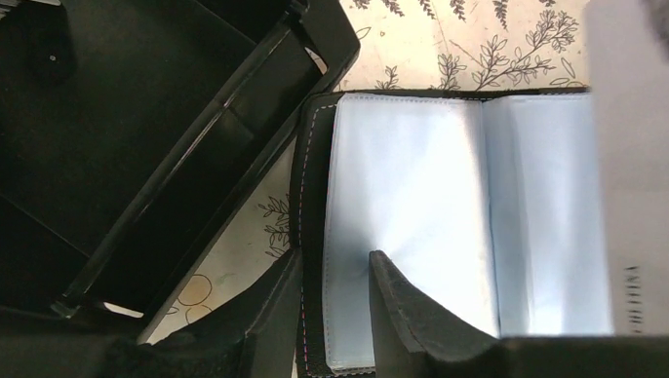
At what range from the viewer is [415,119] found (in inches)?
5.81

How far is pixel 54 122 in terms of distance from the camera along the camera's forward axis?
151 millimetres

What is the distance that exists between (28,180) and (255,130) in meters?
0.09

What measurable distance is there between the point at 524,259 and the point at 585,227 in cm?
2.8

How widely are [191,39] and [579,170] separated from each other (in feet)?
0.50

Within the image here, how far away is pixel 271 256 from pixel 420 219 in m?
0.06

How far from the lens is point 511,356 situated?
0.117 feet

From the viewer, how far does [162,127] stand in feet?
0.50

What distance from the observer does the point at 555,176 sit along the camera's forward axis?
152mm

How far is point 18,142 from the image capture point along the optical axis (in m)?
0.15

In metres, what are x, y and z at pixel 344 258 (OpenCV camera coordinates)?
(0.004, 0.024, 0.144)

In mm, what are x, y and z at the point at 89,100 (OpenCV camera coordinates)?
(-88, -32, 152)

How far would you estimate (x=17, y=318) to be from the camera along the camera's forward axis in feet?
0.30

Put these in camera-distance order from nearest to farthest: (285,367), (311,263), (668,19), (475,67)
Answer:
(668,19) → (285,367) → (311,263) → (475,67)

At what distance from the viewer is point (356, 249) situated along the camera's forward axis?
14.5 centimetres

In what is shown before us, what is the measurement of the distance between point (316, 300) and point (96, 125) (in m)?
0.10

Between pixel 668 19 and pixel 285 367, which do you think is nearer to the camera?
pixel 668 19

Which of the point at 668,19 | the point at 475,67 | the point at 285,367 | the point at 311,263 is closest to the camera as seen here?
the point at 668,19

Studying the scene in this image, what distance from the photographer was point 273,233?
0.506 feet

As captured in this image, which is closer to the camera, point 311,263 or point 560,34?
point 311,263

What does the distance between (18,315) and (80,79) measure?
0.09 metres

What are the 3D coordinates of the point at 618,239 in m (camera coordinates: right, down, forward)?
(0.062, 0.011, 0.088)

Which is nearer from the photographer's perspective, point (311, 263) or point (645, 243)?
point (645, 243)
